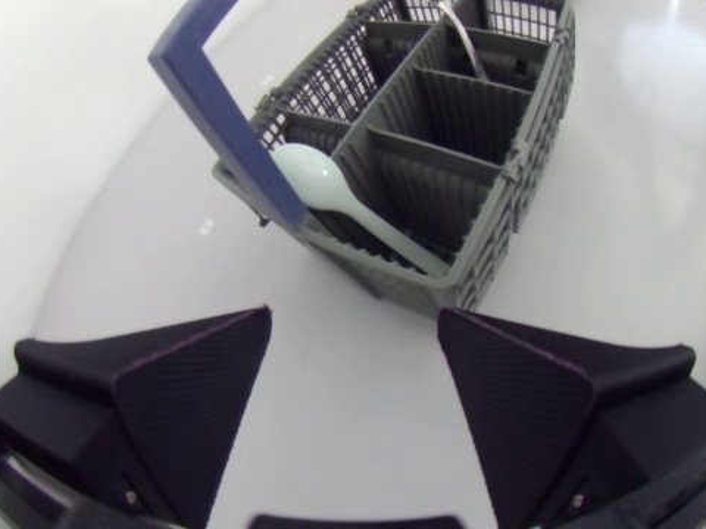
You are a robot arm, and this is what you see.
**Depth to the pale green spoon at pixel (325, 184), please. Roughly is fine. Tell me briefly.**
141 mm.

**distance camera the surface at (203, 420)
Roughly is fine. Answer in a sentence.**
I'd estimate 66 mm.

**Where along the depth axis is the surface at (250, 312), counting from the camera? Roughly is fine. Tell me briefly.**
92 mm, roughly.

